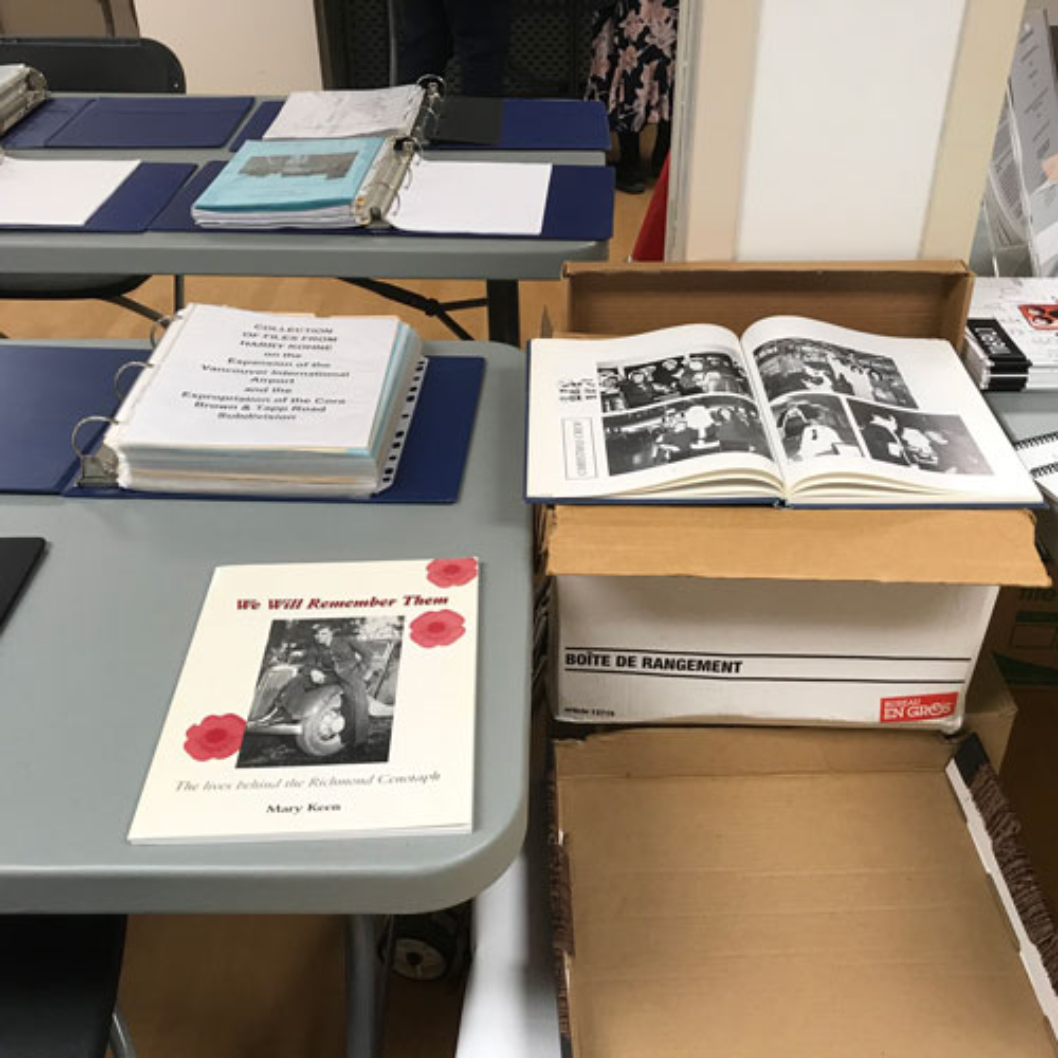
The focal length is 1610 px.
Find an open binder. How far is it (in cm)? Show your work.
Pixel: (561, 206)
Opposite edges: (168, 206), (612, 206)
Apparent size = 612 - 168 = 444 px
Physical size ≈ 53.8 cm
Depth = focal length * physical size / apparent size = 1610 * 53.8 / 444 = 195.1 cm
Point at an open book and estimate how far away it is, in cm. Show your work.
Pixel: (764, 420)
Opposite edges: (532, 407), (1001, 432)
Apparent size = sqrt((1001 - 532)^2 + (432 - 407)^2) = 470 px
Physical size ≈ 44.7 cm
Depth = focal length * physical size / apparent size = 1610 * 44.7 / 470 = 153.1 cm
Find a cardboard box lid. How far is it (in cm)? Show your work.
Pixel: (771, 295)
Opposite edges: (568, 295), (970, 295)
Apparent size = 970 - 568 = 402 px
Physical size ≈ 42.2 cm
Depth = focal length * physical size / apparent size = 1610 * 42.2 / 402 = 169.0 cm
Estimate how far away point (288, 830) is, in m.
1.199
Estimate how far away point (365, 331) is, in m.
1.667
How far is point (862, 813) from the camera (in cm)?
162.2
